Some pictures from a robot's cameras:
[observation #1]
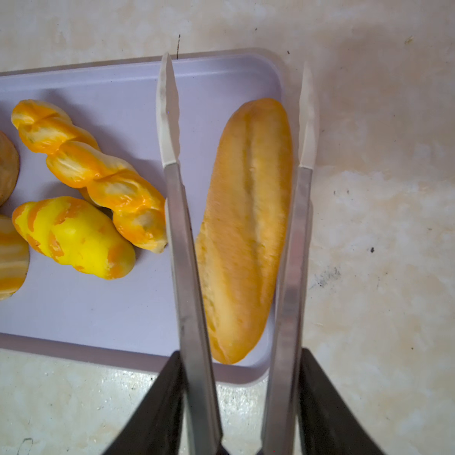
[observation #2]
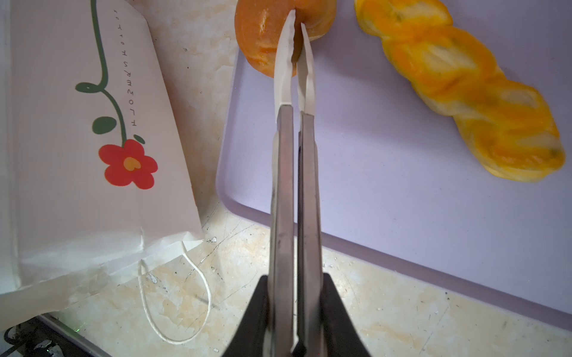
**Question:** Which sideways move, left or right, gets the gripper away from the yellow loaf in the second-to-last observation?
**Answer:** Right.

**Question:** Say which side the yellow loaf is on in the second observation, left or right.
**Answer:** Right.

